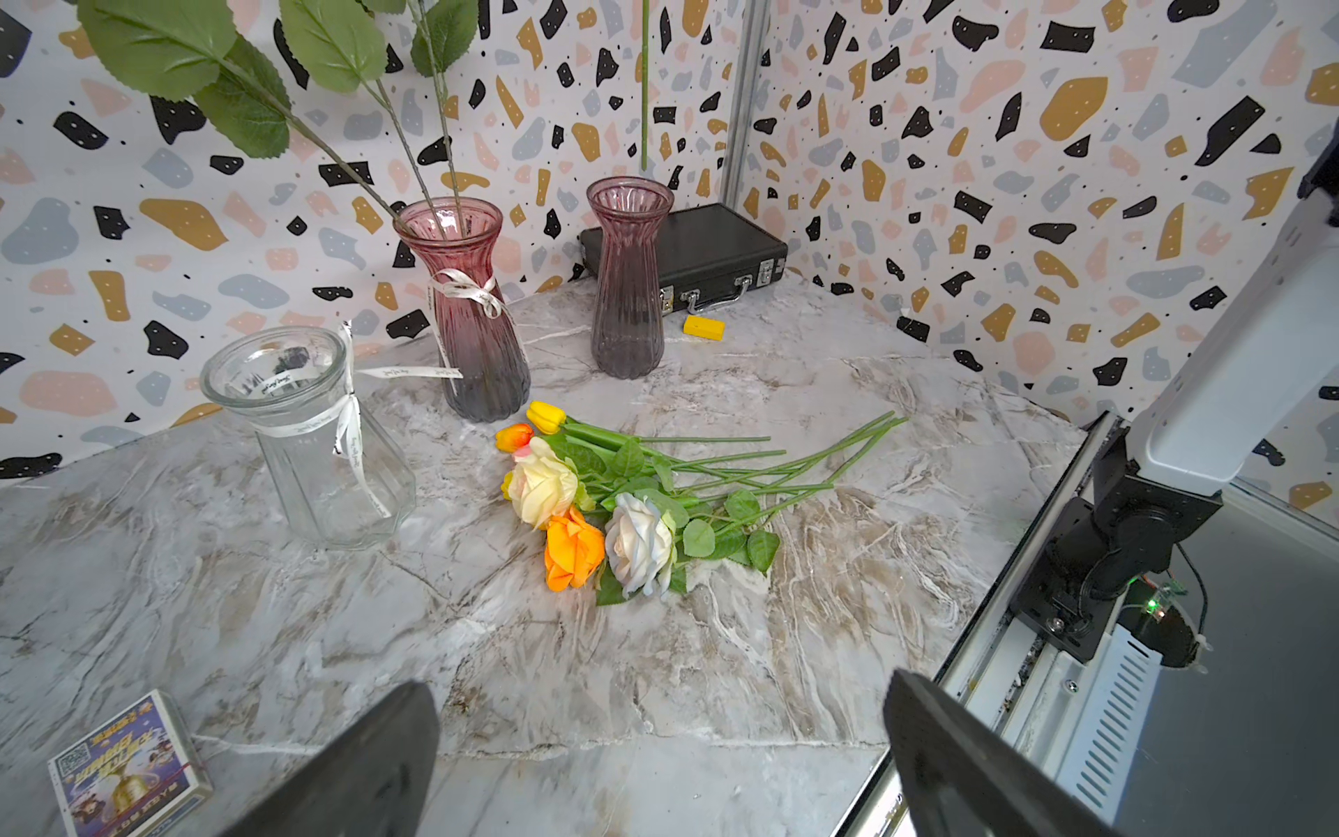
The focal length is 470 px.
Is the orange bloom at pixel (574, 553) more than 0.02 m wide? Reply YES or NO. YES
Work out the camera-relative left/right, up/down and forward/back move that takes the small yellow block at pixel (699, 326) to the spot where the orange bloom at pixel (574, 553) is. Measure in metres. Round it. Left 0.14 m, then down 0.25 m, then back 0.28 m
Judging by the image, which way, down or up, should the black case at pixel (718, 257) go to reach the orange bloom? Down
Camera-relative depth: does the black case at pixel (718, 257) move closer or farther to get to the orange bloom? Closer
